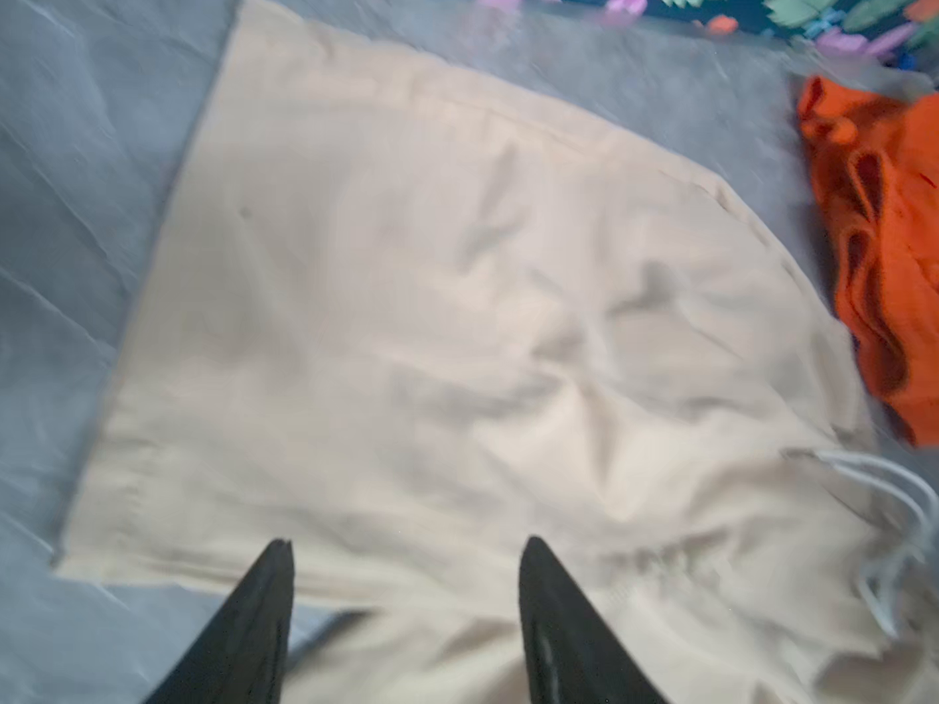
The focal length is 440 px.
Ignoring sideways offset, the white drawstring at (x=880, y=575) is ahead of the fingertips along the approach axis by 137 mm.
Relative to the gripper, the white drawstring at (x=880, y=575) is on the right.
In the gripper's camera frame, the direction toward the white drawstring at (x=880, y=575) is down.
